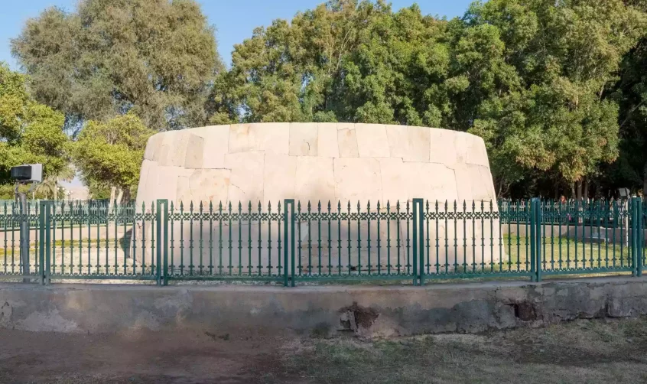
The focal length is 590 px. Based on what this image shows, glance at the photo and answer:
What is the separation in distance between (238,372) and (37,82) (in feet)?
78.7

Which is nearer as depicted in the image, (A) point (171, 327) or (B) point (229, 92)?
(A) point (171, 327)

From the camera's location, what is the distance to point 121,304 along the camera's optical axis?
5754mm

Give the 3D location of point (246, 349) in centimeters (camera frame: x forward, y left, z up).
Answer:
(535, 70, -144)

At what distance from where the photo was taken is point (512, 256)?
1077 centimetres

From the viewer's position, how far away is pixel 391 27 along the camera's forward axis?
23.7 metres

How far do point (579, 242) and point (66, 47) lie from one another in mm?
22560

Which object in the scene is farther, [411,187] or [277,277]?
[411,187]

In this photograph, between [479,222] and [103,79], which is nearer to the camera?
[479,222]

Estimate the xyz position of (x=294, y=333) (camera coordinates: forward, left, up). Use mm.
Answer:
(5648, 277, -1368)

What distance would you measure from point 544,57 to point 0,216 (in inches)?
687

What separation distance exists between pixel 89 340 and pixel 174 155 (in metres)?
3.62

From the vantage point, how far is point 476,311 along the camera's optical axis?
19.1 ft

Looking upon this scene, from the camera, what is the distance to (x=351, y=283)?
21.8ft

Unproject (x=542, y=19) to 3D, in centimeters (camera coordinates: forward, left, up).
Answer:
(1986, -743, 585)

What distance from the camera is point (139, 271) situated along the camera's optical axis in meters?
7.84

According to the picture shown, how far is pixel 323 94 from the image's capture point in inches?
1040

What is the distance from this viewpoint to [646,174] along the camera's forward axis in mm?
21531

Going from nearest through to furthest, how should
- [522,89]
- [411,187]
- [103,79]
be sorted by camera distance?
[411,187] < [522,89] < [103,79]

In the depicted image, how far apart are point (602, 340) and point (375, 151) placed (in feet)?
12.4

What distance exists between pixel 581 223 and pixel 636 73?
54.8 feet

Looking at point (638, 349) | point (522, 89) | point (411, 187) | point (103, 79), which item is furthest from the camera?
point (103, 79)

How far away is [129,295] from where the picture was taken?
5750 mm
